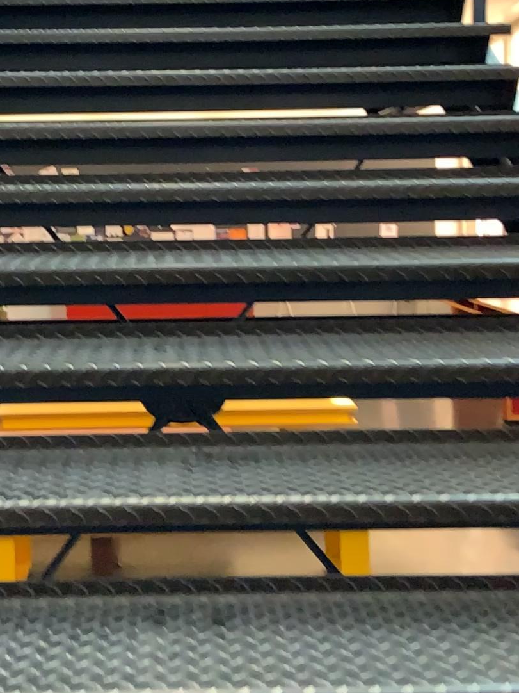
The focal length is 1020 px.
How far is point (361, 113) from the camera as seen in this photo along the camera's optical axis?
10.1 ft

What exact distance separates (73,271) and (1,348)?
0.97ft

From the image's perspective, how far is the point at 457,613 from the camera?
1.59 m

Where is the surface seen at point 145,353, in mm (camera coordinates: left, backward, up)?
(221, -1982, -14)

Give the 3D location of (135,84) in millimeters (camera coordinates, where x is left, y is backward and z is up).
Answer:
(387, -3151, 822)

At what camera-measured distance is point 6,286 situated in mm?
2155

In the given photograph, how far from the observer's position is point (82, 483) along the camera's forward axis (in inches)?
68.7

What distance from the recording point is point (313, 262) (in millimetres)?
2283

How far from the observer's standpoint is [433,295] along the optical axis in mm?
2254

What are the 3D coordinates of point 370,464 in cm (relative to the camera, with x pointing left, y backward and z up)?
(-19, -181, -20)

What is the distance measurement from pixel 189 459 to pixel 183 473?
0.05 metres

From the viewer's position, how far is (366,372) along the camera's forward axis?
6.45 feet

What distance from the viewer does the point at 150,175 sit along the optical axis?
2.58 metres

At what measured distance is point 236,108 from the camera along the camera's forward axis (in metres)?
3.07
